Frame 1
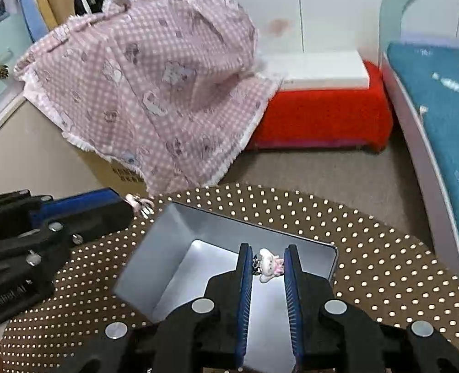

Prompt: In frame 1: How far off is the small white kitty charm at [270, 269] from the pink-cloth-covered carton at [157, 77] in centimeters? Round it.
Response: approximately 76 cm

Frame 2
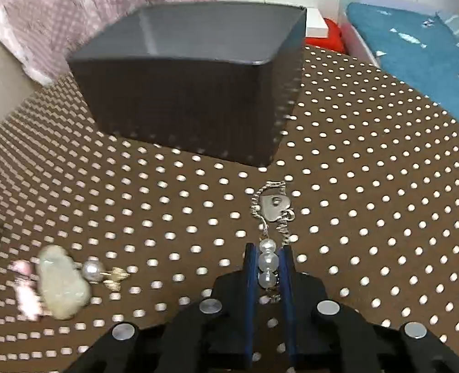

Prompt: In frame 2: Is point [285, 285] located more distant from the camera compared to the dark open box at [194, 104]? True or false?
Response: false

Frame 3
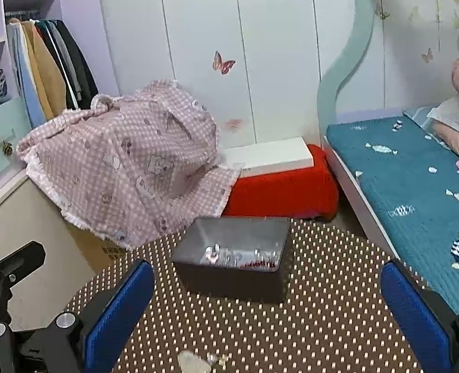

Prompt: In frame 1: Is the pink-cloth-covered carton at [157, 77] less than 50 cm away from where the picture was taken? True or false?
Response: false

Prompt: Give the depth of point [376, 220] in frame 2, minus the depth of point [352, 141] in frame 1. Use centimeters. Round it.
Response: -102 cm

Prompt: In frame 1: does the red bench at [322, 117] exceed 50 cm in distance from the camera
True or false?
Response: true

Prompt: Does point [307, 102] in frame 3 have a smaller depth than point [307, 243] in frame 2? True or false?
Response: false

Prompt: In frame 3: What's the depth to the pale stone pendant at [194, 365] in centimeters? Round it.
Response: approximately 27 cm

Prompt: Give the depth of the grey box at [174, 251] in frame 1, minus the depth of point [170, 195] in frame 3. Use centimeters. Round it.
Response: -95 cm

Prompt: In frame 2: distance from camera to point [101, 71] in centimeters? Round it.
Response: approximately 15 cm

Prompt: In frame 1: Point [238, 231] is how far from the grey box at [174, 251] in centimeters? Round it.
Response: approximately 7 cm

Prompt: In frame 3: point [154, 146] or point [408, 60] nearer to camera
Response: point [154, 146]

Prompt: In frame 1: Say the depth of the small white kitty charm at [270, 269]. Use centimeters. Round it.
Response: approximately 13 cm

